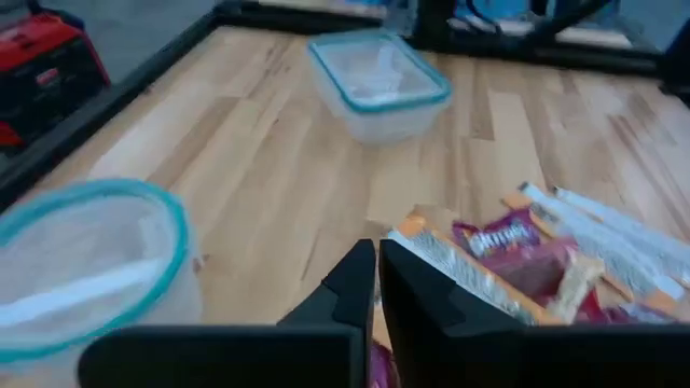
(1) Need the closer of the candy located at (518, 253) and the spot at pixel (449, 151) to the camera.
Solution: the candy located at (518, 253)
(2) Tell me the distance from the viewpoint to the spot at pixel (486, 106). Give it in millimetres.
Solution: 472 millimetres
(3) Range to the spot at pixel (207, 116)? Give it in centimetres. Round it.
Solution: 43 centimetres
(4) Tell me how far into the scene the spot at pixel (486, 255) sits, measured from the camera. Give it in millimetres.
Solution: 299 millimetres
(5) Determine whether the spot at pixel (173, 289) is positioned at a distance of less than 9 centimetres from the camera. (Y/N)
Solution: N
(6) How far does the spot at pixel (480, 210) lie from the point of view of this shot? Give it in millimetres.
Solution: 335 millimetres
